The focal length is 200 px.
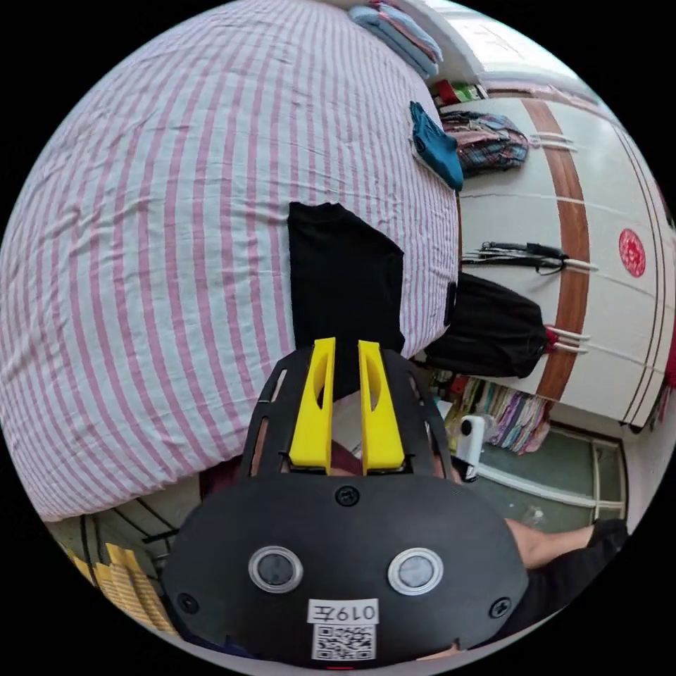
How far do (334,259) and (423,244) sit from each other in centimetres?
41.0

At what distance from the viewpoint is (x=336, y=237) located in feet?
1.082

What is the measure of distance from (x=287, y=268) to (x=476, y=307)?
1425mm

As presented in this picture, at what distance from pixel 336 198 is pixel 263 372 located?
360 millimetres

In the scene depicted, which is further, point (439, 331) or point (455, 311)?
point (455, 311)

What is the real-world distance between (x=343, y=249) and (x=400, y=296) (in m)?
0.200

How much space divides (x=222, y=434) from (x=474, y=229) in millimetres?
1865

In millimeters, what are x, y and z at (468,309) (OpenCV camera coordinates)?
(942, -242, 1270)

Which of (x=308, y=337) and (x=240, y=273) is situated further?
(x=308, y=337)

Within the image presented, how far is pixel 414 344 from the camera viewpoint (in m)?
0.653

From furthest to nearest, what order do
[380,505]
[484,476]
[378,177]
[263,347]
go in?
[484,476] > [378,177] > [263,347] > [380,505]

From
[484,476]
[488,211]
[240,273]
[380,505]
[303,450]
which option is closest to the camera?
[380,505]

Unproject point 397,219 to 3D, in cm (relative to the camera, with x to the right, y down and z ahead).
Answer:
(15.7, -33.8, 47.2)

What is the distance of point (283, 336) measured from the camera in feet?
1.057

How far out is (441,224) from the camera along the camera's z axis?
645 millimetres

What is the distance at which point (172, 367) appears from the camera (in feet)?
0.689

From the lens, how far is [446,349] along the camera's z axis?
145.3 centimetres

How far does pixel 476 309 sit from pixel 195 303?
5.146 feet

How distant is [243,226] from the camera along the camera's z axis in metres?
0.235

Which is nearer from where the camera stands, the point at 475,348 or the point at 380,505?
the point at 380,505

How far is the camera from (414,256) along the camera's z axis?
21.75 inches

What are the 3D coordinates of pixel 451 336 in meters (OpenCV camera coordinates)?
(0.869, -0.049, 1.418)

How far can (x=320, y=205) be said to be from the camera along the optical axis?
11.88 inches
